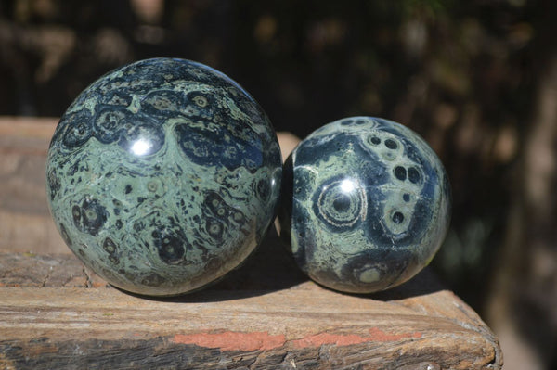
[request] Estimate the small polished sphere at pixel 163,175's real width, not how big it looks in the image.
1. 0.10m
2. 0.14m
3. 0.05m
4. 0.07m
[reply] 4
[request] The small polished sphere at pixel 163,175 — depth?
1. 0.25m
2. 0.47m
[reply] 1
